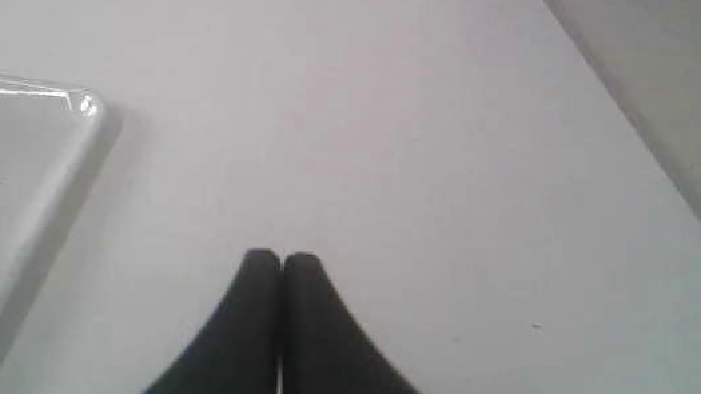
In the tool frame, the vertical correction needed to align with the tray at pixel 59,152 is 8.4 cm down.
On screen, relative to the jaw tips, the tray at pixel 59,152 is higher.
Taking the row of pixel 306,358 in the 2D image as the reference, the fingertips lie above it.
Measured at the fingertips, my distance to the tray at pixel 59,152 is 30.9 cm.
